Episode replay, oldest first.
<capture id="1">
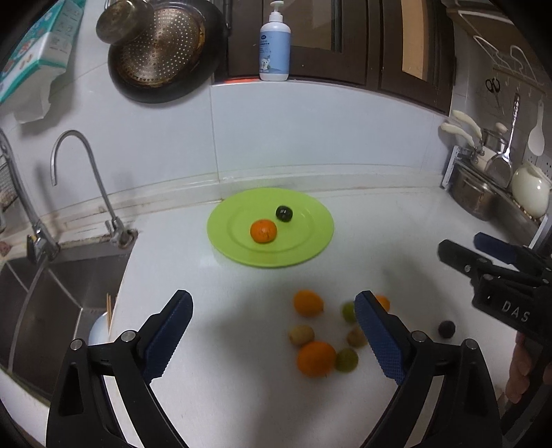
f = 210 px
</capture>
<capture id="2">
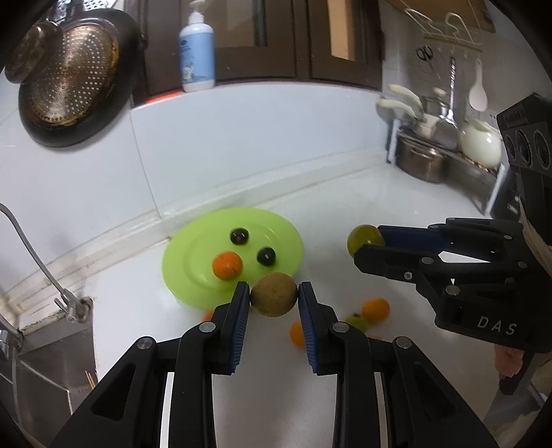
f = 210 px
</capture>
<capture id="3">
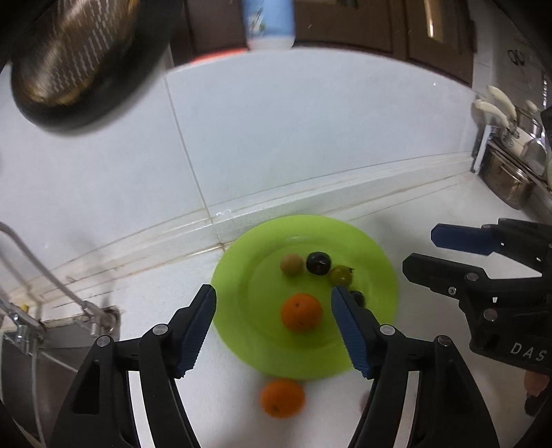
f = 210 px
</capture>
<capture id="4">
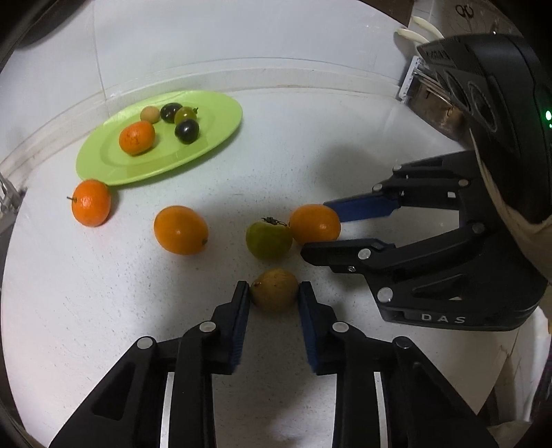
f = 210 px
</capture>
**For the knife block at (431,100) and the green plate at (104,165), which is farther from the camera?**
the knife block

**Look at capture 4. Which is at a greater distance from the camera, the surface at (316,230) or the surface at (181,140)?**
the surface at (181,140)

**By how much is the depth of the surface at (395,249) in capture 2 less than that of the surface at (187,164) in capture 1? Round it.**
0.28 meters

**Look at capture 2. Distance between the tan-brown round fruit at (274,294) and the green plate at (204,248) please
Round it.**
~0.25 meters

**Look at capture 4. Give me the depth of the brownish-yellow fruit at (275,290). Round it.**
~0.11 meters

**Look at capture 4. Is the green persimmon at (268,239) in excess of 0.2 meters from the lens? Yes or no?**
no

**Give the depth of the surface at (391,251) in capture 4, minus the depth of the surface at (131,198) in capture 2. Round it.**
-0.21 meters

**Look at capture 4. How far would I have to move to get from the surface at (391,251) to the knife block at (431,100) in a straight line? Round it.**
~0.56 meters

